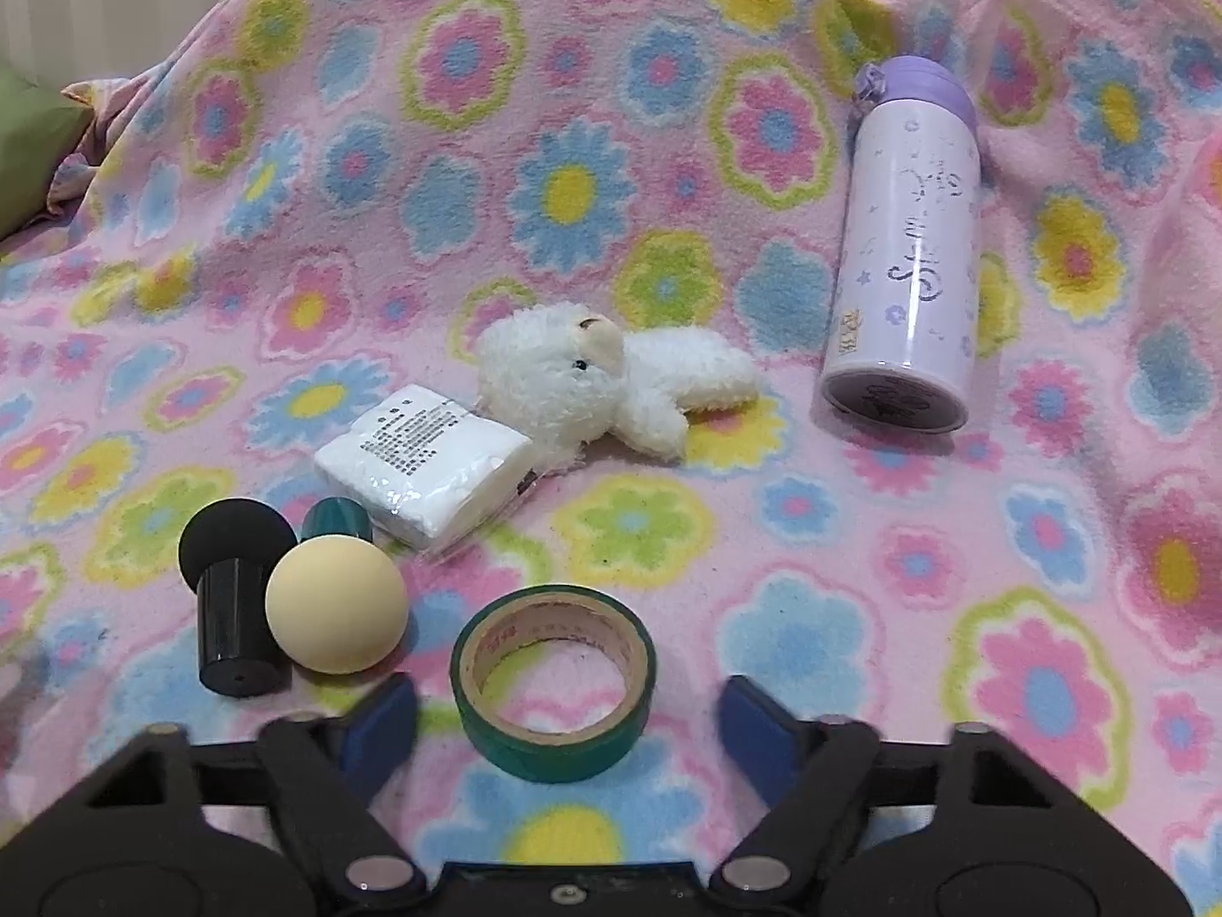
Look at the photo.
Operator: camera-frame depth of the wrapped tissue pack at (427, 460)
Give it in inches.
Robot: 7.6 in.
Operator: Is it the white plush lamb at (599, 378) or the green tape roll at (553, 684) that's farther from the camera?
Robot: The white plush lamb.
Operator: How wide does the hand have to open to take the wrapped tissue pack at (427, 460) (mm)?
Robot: 51 mm.
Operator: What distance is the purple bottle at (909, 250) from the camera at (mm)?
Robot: 212 mm.
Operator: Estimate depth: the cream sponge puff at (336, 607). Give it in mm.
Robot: 154 mm.
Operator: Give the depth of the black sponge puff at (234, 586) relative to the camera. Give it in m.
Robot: 0.158 m.
